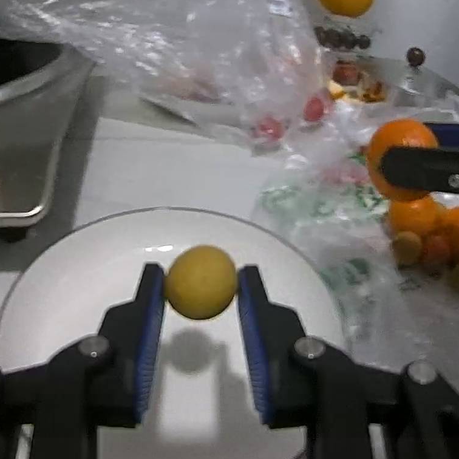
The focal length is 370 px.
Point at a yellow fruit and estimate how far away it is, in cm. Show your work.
Location: (201, 278)
Endpoints: (200, 245), (200, 319)
Size in the image = 319 - 245 = 74 px
Physical size ≈ 2.4 cm
Distance from the camera = focal length · physical size / size in the image = 370 · 2.4 / 74 = 12.0 cm
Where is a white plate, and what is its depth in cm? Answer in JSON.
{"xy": [201, 442], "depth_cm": 14.0}
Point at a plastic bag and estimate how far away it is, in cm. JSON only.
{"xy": [212, 36], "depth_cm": 33.7}
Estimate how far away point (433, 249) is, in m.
0.229
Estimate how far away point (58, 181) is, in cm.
32.0
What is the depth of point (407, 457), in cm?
4.8
